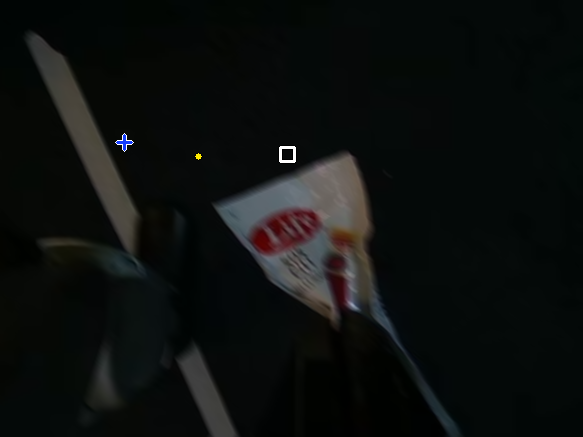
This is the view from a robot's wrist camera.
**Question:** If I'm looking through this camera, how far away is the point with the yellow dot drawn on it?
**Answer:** About 618 mm.

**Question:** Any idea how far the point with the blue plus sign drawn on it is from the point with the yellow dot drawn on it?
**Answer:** About 88 mm.

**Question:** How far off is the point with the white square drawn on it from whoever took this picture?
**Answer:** About 623 mm.

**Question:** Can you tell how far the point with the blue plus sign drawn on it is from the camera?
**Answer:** About 611 mm.

